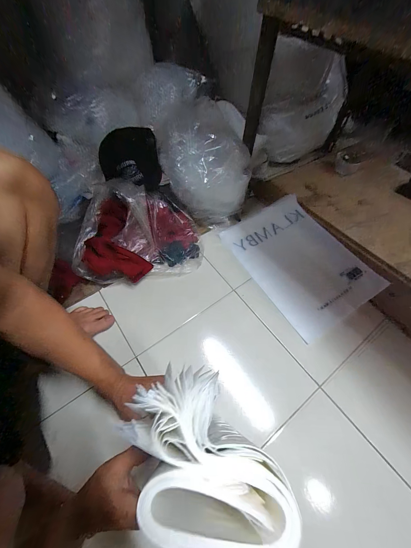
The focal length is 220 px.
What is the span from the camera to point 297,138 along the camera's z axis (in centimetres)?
95.4

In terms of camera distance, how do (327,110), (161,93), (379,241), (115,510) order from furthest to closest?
(327,110), (161,93), (379,241), (115,510)

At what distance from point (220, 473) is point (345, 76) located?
108.5cm

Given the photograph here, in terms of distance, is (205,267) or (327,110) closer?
(205,267)

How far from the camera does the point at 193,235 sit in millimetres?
693

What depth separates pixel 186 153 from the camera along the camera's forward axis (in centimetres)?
58.6

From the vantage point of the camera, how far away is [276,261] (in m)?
0.686

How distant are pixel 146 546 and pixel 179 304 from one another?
459 mm

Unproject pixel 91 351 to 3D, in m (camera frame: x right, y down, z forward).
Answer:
(-0.179, 0.122, 0.351)

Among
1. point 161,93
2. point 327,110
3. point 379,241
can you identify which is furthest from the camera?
point 327,110

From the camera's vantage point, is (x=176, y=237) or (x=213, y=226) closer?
(x=176, y=237)

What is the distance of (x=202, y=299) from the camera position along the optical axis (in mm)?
646

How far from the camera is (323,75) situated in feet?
2.309

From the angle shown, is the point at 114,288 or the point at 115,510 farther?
the point at 114,288

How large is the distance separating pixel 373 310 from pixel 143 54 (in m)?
0.945

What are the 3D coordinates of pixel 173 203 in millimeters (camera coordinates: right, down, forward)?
(-98, -218, 690)

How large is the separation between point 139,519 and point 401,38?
1.205 m

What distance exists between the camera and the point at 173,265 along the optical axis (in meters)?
0.646

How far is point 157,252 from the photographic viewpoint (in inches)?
25.04

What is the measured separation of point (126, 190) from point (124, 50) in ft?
1.502

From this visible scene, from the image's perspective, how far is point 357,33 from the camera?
0.588m

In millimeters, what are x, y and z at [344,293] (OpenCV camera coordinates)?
(387, 55, 620)

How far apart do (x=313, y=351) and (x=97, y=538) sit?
0.545m
